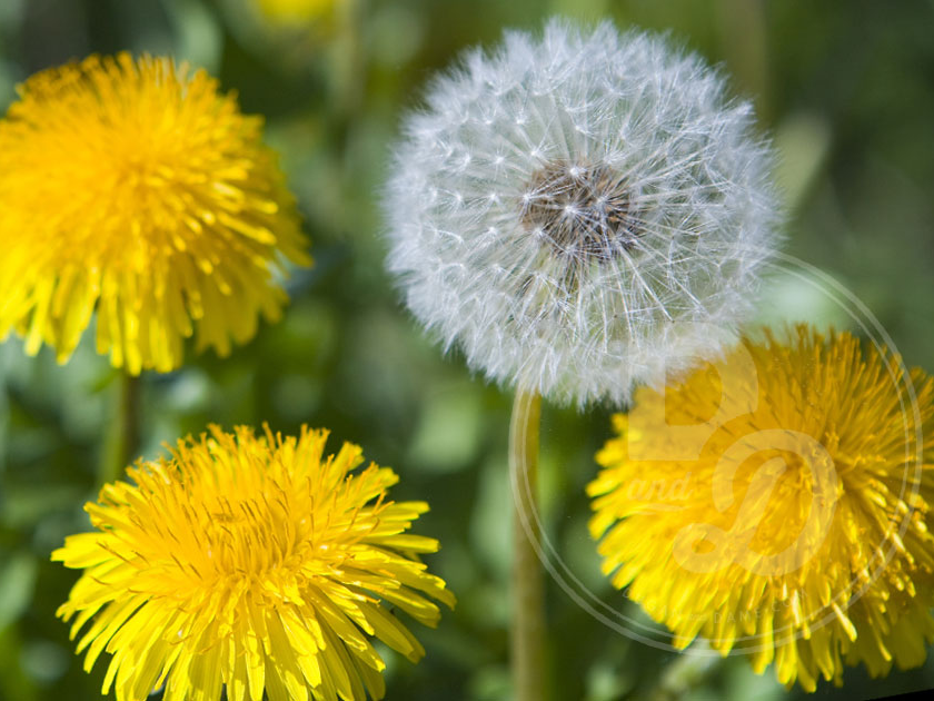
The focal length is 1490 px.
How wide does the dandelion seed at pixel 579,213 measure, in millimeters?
Approximately 44 mm.
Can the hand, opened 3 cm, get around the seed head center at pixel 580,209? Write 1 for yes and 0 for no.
1
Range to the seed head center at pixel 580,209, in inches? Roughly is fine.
Approximately 6 in.
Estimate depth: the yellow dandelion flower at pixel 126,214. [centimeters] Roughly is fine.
Approximately 18 cm.
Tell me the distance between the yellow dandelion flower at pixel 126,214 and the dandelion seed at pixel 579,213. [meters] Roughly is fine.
Approximately 0.05 m.
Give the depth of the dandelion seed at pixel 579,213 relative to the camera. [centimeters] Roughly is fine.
Approximately 16 cm.
